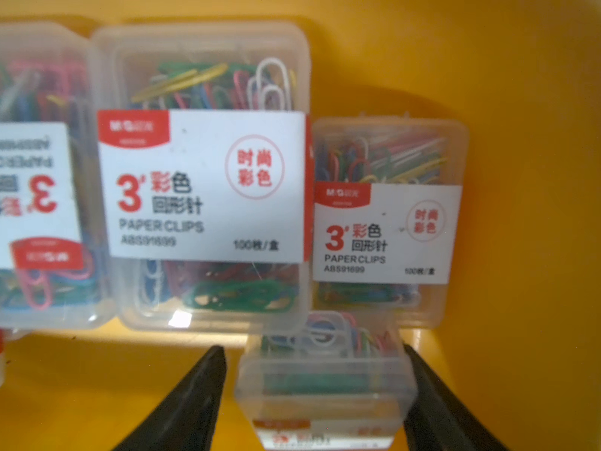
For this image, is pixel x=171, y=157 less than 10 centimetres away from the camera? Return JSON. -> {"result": true}
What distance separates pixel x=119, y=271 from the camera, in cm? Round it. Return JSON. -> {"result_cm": 7}
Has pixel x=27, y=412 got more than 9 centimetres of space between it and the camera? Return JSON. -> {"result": true}
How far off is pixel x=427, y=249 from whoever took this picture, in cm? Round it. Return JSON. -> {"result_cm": 8}
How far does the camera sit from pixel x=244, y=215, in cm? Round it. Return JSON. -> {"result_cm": 6}
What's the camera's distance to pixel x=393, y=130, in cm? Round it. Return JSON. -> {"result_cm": 8}
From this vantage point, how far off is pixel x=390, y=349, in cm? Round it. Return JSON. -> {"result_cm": 8}
